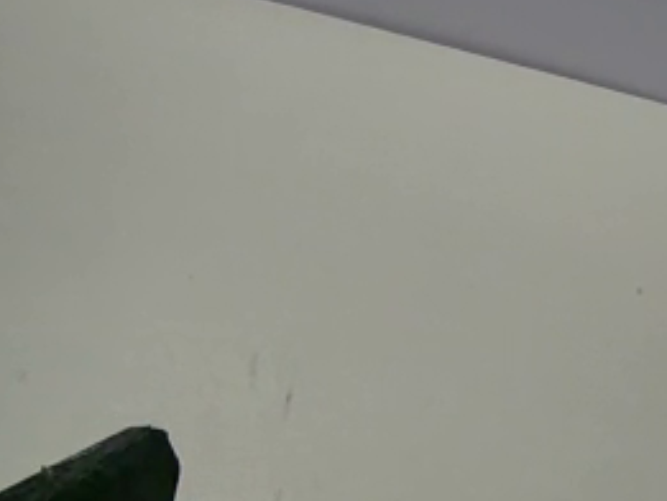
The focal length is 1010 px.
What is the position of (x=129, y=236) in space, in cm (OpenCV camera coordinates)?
(-11.5, -0.7, 60.0)

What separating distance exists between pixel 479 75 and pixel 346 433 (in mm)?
259

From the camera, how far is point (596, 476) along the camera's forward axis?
0.551 metres

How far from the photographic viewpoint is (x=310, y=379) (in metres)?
0.568

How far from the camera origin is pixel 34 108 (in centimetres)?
63.4

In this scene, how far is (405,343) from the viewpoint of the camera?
0.580m

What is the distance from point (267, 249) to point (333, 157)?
0.075 metres

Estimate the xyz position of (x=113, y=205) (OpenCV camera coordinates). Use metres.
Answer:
(-0.124, -0.024, 0.609)

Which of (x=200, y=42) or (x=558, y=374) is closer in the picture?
(x=558, y=374)

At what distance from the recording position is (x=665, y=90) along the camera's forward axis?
655 millimetres

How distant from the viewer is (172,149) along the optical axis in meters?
0.627

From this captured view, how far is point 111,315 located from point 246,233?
0.090 meters

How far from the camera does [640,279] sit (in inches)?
23.88

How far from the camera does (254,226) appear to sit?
608 millimetres

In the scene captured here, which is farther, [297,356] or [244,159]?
[244,159]

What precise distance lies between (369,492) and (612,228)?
22.8 cm

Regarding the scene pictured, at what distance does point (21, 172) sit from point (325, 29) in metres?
0.209

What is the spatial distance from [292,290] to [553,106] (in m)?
0.216

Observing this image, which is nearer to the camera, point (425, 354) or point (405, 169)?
point (425, 354)

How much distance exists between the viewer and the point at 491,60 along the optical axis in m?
0.672

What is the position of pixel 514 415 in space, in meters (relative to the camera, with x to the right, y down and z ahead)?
(0.104, 0.095, 0.564)
